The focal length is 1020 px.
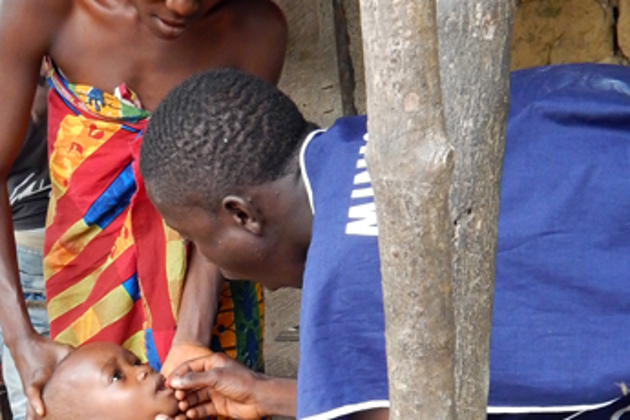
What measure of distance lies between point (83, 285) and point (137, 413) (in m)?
0.32

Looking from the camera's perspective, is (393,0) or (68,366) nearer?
(393,0)

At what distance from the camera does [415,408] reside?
1075mm

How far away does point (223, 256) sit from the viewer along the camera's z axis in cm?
162

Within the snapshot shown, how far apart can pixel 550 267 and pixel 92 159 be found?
1.06m

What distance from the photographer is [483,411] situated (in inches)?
47.2

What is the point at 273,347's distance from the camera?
3583 millimetres

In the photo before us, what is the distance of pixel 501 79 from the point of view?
1107 mm

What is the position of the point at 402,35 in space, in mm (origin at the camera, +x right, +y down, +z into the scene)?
(81, -162, 951)

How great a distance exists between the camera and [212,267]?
209 centimetres

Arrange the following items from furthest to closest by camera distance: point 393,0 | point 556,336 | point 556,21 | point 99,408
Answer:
point 556,21
point 99,408
point 556,336
point 393,0

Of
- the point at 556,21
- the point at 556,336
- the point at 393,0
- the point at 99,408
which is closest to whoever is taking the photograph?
the point at 393,0

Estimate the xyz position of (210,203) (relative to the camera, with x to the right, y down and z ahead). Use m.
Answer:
(-0.16, -0.01, 1.57)

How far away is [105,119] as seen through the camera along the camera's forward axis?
2076mm

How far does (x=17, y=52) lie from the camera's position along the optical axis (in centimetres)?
205

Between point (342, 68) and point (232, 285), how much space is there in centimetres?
131

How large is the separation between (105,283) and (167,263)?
0.14 meters

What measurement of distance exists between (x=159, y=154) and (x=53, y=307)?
0.72 m

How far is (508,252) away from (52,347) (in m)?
1.08

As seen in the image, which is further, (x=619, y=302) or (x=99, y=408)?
(x=99, y=408)

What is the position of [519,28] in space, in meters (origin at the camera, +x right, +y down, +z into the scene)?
(0.71, -0.63, 3.60)

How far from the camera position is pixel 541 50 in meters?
3.57

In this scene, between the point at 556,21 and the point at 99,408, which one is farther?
the point at 556,21
